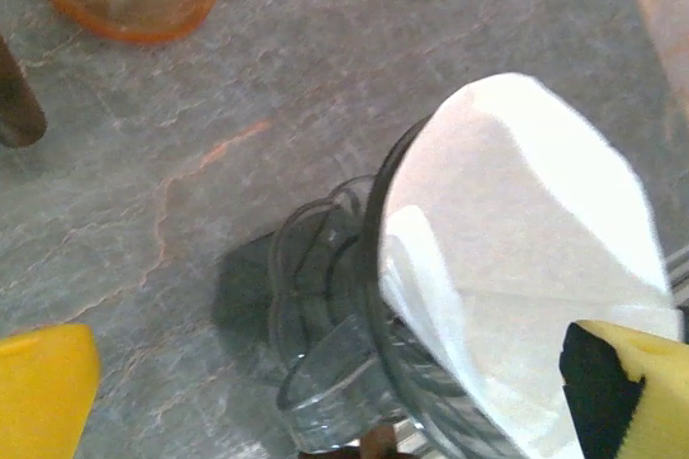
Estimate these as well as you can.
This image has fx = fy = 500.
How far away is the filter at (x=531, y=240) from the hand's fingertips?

It measures 8.4 centimetres.

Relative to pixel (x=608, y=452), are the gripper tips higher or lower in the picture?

In the picture, the gripper tips appear higher than pixel (x=608, y=452).

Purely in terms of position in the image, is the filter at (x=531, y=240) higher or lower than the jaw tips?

The filter at (x=531, y=240) is higher in the image.

